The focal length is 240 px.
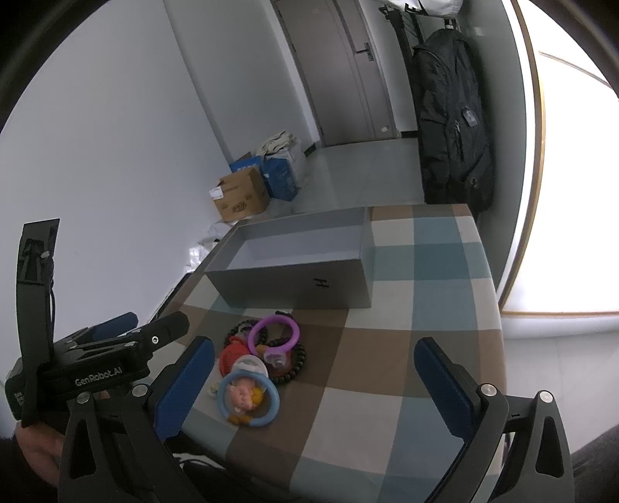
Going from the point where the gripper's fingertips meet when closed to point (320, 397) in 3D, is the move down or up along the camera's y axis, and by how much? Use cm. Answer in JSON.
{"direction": "down", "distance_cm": 6.8}

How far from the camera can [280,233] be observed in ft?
1.027

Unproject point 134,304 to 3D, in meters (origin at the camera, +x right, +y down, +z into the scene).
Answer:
(-0.830, 0.163, 0.849)

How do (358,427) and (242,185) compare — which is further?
(242,185)

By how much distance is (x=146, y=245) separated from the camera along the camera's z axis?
90.8cm

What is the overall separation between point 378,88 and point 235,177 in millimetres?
1741

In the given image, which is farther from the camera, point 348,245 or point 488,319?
point 348,245

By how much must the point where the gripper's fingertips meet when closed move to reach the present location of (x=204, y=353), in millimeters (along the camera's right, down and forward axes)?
(-49, 0, -39)

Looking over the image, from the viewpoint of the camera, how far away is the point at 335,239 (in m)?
0.298

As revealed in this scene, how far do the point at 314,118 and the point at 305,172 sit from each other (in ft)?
3.446

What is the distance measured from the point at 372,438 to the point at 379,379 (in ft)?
0.164

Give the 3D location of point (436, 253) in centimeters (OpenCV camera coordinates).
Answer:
(14.1, -1.8, 25.6)

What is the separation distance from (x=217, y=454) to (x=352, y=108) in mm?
2640

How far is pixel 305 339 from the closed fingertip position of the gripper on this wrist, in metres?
0.102

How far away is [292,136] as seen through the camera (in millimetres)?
1422

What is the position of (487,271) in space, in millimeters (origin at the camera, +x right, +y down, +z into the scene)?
(185, 3, 210)

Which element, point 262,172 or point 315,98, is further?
point 315,98

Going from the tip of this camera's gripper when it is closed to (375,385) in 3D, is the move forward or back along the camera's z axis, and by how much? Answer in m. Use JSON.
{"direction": "forward", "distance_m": 0.040}

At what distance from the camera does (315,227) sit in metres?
0.295

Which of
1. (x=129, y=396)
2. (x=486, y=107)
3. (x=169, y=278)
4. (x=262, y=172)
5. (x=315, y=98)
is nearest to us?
(x=129, y=396)

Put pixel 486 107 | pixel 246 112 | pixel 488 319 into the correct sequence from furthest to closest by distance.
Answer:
pixel 246 112 > pixel 486 107 > pixel 488 319

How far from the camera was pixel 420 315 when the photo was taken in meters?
0.204

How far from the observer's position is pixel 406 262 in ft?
0.861

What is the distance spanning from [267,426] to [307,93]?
8.858 ft

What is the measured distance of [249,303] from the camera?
0.901ft

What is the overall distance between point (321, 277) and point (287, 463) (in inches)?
6.43

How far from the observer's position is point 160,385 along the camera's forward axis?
0.063 metres
